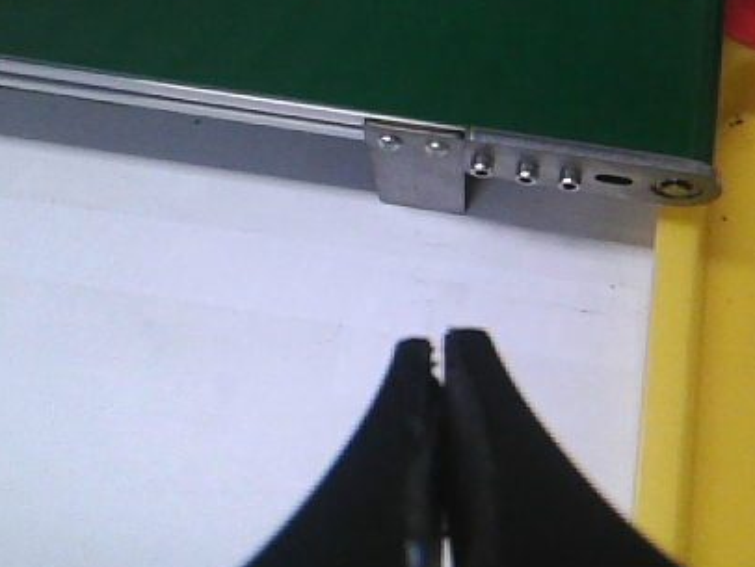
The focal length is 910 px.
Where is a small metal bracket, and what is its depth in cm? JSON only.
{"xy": [417, 160], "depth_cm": 30.7}
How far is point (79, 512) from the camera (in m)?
0.311
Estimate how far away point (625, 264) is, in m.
0.338
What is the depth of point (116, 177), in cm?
36.1
